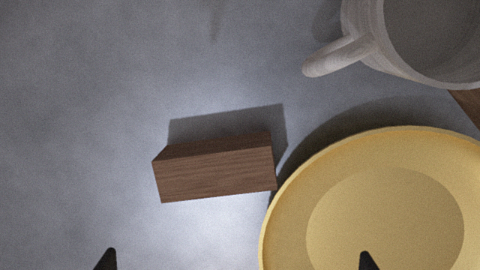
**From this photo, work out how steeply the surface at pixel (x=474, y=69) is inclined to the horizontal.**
90°

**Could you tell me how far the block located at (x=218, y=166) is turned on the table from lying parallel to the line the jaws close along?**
10°

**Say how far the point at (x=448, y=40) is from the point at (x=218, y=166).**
17.1 cm

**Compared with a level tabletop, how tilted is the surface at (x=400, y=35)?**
0°

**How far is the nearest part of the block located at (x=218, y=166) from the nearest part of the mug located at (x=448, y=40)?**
4.9 cm

